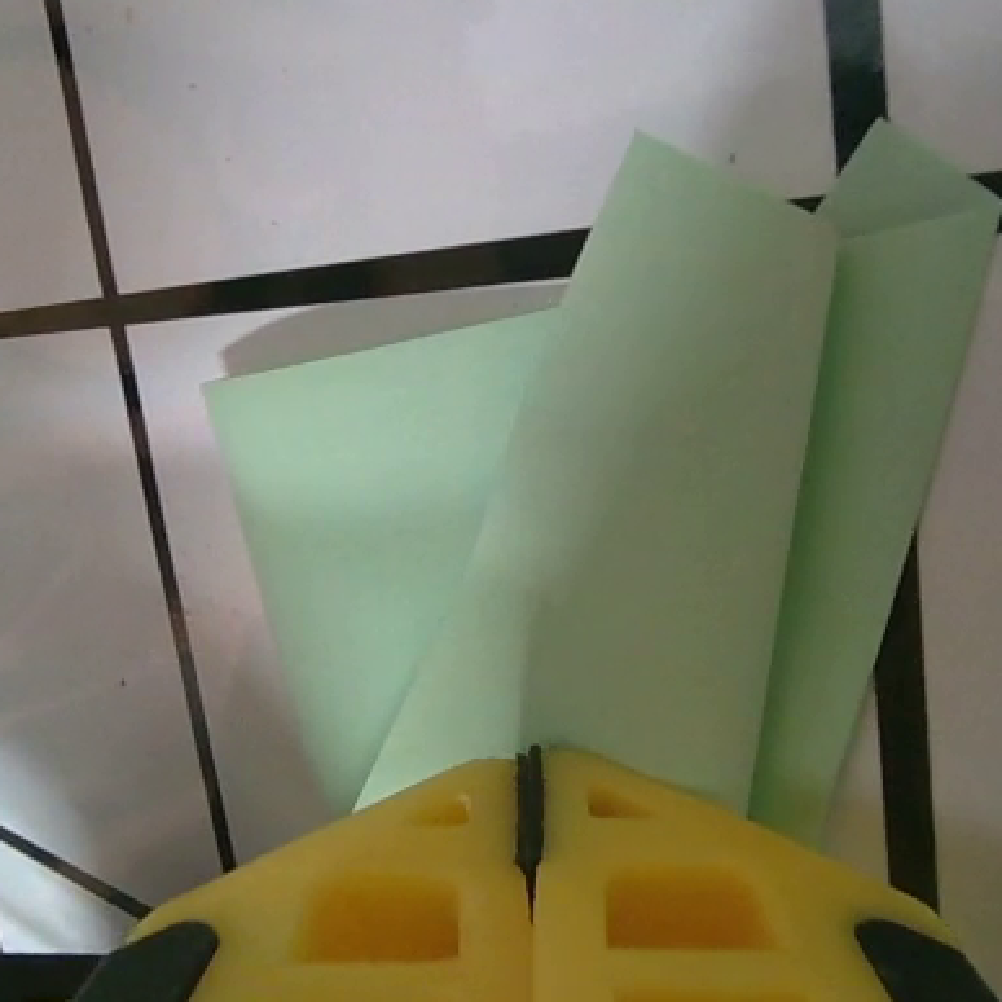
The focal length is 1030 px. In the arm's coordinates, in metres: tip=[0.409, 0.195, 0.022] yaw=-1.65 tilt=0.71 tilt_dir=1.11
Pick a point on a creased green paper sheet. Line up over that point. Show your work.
Creased green paper sheet: pixel (609, 627)
Spot straight below the gripper: (586, 774)
Gap right in the image ≈ 0.003 m
Gap up in the image ≈ 0.016 m
Image right, in the arm's axes = (cos(yaw), sin(yaw)) = (cos(-1.65), sin(-1.65)) = (-0.079, -0.997)
Image up, in the arm's axes = (-sin(yaw), cos(yaw)) = (0.997, -0.079)
Move = gap right * image right + gap up * image up = 0.003 * (-0.079, -0.997) + 0.016 * (0.997, -0.079) = (0.016, -0.004) m
Goal = tip + move = (0.409, 0.195) + (0.016, -0.004) = (0.425, 0.191) m
Length of the move = sqrt(0.016^2 + (-0.004)^2) = 0.016 m
Lined up before moving (within 0.02 m)? 0.016 < 0.02, so yes
